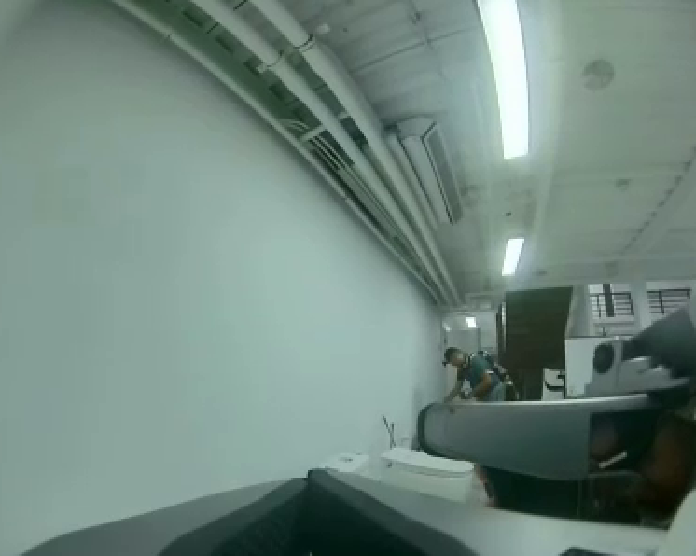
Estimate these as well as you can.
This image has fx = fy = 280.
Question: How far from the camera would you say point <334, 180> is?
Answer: roughly 205.5 cm

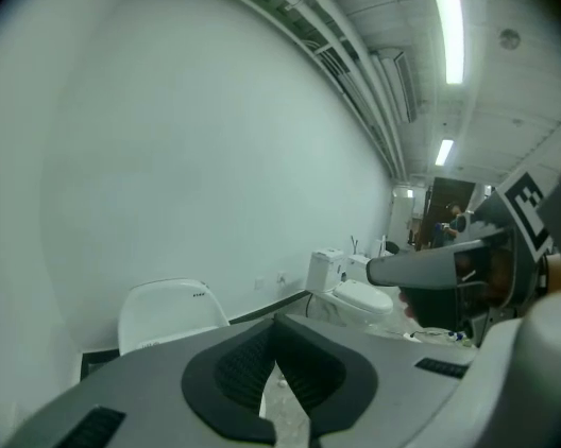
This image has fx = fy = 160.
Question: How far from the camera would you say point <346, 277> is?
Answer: roughly 180.3 cm

